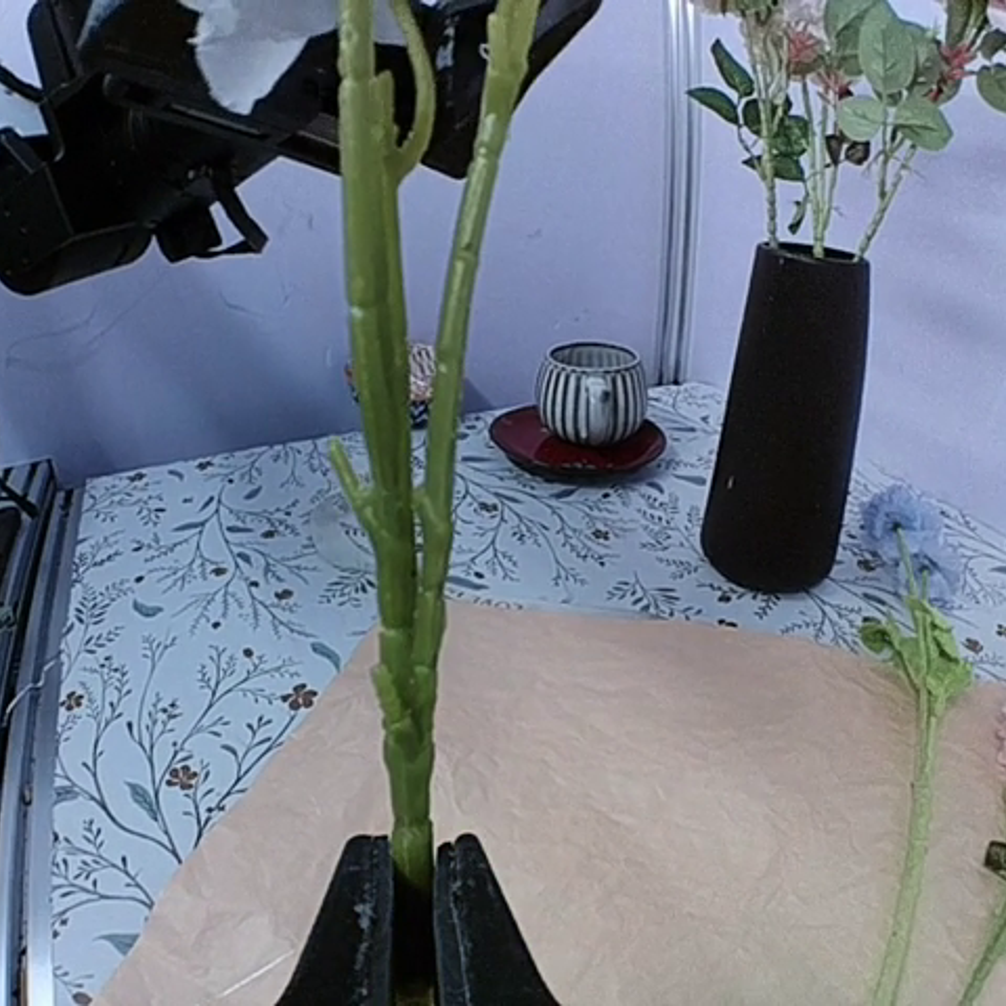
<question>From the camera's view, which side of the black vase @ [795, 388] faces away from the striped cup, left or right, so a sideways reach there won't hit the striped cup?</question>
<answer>right</answer>
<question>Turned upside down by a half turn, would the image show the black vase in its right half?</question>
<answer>no</answer>
